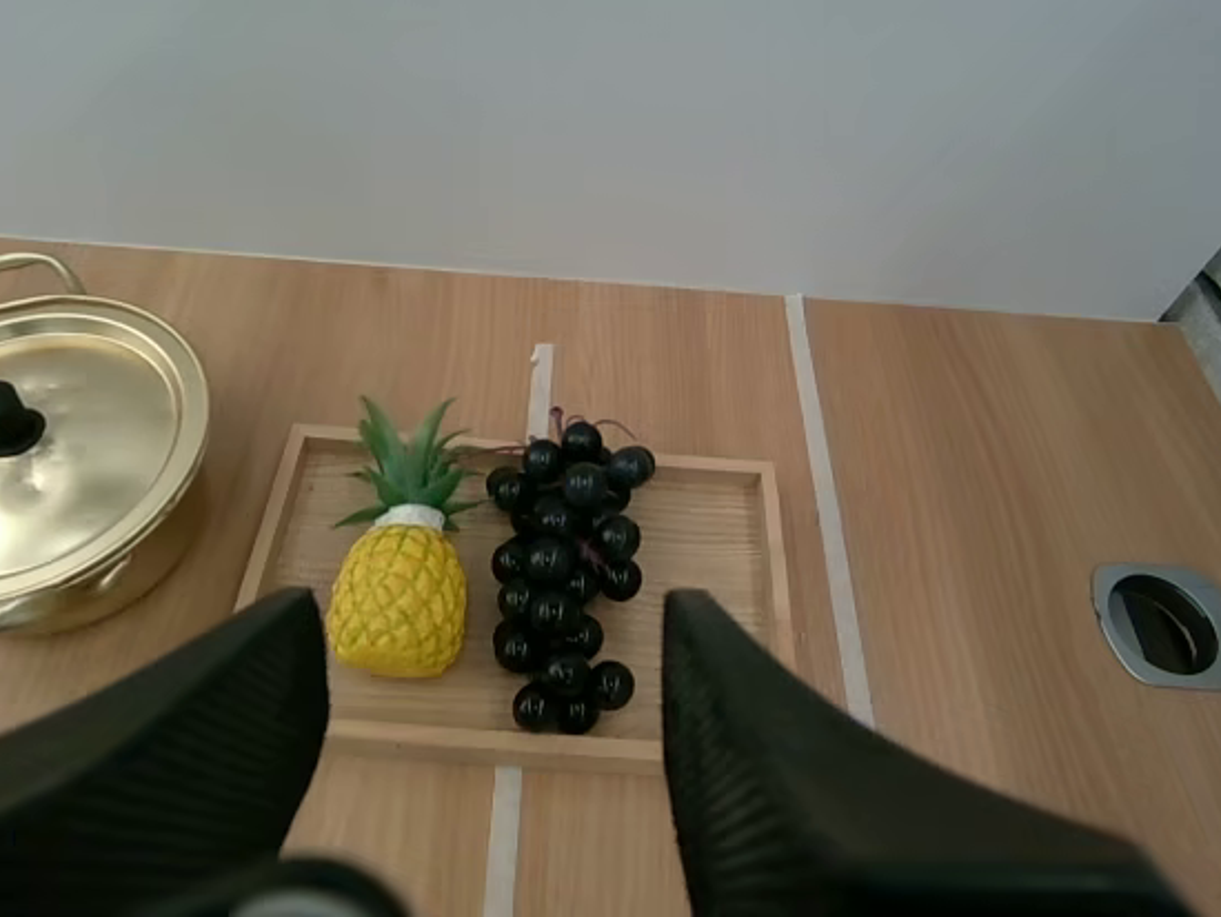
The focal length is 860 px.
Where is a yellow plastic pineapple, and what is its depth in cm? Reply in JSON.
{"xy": [398, 593], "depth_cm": 36.1}
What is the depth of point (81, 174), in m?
0.52
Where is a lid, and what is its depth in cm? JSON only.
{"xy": [38, 422], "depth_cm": 38.3}
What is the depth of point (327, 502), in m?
0.45
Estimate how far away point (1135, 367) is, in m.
0.56
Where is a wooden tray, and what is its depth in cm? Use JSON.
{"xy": [709, 511], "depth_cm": 46.1}
